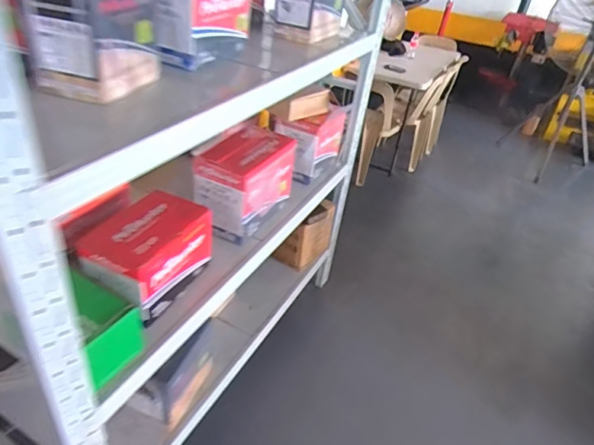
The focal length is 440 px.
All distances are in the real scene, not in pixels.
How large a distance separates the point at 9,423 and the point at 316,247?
1235mm

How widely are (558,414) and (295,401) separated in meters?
0.980

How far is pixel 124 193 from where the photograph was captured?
117.9cm

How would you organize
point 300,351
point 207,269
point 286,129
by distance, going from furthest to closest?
point 300,351, point 286,129, point 207,269

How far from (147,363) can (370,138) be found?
6.990 ft

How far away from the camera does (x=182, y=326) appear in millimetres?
1036

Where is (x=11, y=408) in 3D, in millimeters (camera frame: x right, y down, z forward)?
(-883, 578, 1306)

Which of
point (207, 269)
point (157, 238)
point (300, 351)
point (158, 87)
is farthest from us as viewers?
point (300, 351)

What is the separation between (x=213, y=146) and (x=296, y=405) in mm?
1003

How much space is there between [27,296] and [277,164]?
32.60 inches

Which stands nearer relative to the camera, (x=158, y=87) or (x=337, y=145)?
(x=158, y=87)

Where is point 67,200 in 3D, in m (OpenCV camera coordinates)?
(-0.317, -0.030, 0.587)

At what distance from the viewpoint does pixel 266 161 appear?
1.252 m

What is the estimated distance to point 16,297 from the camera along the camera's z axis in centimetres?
59.9

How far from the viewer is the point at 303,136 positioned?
1.582 m

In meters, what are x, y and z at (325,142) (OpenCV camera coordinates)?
(0.098, -0.282, 1.550)

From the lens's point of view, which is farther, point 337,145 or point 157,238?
point 337,145

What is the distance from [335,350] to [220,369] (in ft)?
1.922

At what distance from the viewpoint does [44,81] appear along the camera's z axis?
2.652 ft

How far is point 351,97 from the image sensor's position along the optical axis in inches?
62.98

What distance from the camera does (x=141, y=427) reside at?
1.213 metres

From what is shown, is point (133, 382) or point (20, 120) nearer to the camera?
point (20, 120)

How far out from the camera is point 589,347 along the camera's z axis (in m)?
2.182
